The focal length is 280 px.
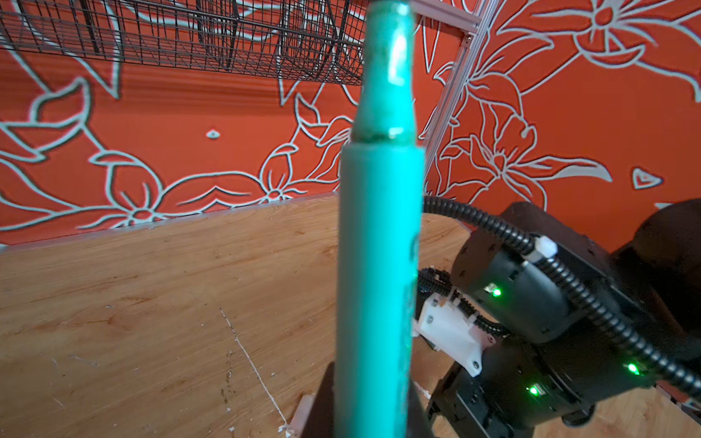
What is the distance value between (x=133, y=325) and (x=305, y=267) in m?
0.24

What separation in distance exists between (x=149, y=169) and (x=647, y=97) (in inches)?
33.23

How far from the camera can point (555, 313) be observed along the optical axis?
0.512 feet

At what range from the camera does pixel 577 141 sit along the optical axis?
1.816 ft

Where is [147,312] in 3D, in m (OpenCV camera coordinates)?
(-0.258, 0.111, 0.372)

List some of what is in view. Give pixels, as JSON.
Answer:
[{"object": "green pen", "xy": [381, 255]}]

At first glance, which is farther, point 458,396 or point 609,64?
point 609,64

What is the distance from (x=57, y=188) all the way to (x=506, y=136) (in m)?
0.84

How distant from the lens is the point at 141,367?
32.5cm

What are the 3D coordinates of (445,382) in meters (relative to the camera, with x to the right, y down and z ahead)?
(0.079, 0.126, 0.232)

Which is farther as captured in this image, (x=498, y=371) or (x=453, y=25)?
(x=453, y=25)

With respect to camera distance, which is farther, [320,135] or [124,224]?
[320,135]

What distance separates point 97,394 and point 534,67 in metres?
0.86

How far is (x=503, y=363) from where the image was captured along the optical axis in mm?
212

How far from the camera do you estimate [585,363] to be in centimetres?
16.7

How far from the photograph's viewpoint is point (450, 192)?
0.81 metres

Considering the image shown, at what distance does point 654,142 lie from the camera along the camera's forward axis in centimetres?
46.7

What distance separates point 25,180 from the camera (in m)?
0.39
